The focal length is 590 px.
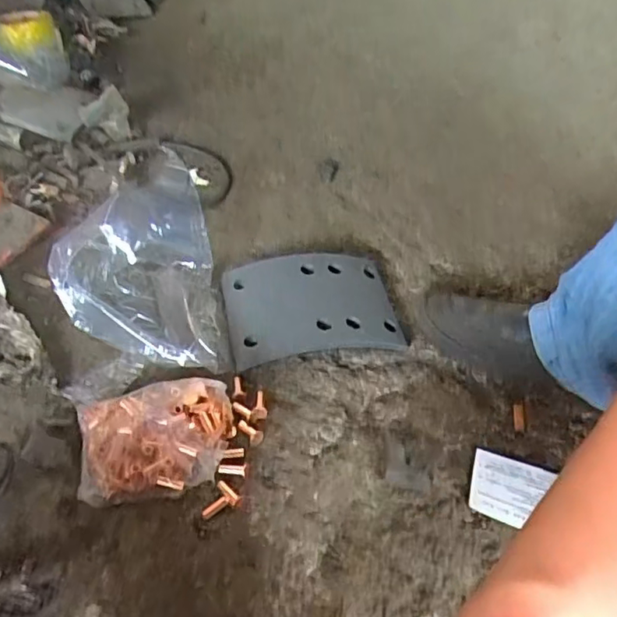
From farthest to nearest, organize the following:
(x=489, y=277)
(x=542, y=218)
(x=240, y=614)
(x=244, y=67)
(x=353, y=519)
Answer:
(x=244, y=67)
(x=542, y=218)
(x=489, y=277)
(x=353, y=519)
(x=240, y=614)

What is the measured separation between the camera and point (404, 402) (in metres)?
0.594

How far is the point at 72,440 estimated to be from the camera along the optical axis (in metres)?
0.520

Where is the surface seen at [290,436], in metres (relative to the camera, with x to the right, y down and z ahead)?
(-0.017, 0.120, 0.549)

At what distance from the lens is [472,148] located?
116.0 cm

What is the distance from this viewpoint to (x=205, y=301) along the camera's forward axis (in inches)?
25.69

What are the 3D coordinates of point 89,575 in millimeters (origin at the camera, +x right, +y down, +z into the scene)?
(-167, 204, 450)

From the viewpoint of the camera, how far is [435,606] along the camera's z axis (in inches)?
17.95

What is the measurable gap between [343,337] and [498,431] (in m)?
0.177

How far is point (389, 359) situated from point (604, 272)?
0.238 meters

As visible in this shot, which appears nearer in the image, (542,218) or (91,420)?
(91,420)

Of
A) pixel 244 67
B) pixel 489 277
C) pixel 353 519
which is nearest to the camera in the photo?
pixel 353 519

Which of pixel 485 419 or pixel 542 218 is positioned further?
pixel 542 218

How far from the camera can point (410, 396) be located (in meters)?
0.602

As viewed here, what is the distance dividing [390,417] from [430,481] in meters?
0.080

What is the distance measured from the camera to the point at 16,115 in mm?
852

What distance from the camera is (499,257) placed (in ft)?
2.471

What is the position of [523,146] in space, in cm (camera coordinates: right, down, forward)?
(42.9, -32.2, 116.8)

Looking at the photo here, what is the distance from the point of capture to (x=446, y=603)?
45.9 centimetres

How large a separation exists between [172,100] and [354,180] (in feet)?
1.686

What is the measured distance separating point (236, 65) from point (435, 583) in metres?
0.961

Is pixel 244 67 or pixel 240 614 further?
pixel 244 67

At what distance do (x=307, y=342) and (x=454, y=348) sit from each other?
0.154 metres
